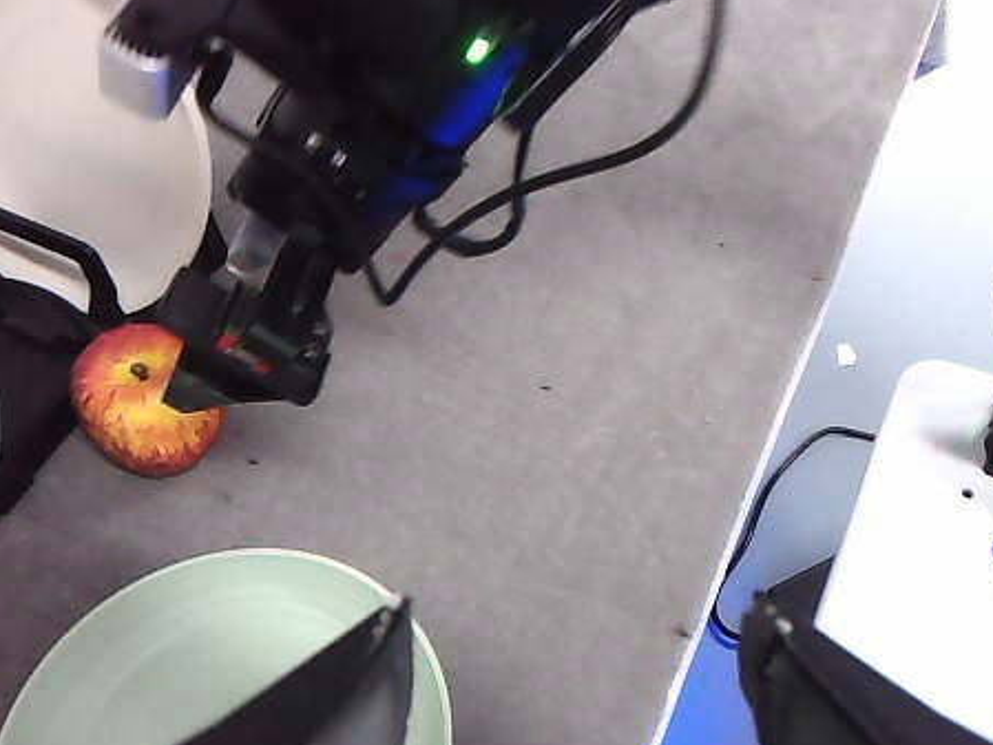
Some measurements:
<question>In this image, is the green plate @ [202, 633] less than 13 in from the tips of the fingers? Answer yes or no.</question>
<answer>No.</answer>
<question>How far does the apple sit to either side of the jaws? Use a full sentence.</question>
<answer>I need to move sideways to line up with the apple, and the move is 9.0 in to the left.</answer>
<question>Approach-axis distance from fingertips to the apple, please. Use a full sentence.</question>
<answer>Moving straight along its axis, the tool tip reaches the level of the apple after 14.8 in.</answer>
